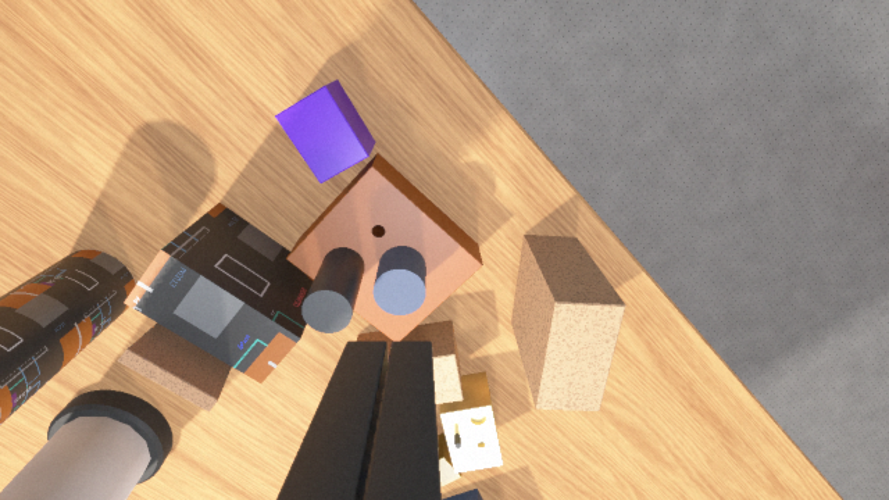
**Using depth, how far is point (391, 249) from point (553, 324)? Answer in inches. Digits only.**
4.4

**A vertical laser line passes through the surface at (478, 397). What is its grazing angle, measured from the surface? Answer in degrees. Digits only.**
0

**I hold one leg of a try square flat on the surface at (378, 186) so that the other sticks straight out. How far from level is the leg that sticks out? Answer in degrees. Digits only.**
90

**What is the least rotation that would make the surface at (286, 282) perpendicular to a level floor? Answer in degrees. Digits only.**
0

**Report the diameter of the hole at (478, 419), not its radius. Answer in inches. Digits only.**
0.5

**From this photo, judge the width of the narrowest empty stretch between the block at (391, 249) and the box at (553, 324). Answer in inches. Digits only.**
1.3

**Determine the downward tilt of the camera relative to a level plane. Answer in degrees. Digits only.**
66

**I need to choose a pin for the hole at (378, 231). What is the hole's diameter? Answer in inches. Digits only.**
0.3

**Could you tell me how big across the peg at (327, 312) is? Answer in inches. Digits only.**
1.1

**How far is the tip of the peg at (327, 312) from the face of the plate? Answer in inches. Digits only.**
2.3

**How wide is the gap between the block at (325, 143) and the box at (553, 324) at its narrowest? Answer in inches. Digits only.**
4.8

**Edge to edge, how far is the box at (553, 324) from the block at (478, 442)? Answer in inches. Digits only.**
2.0

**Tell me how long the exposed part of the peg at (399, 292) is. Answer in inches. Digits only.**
1.4

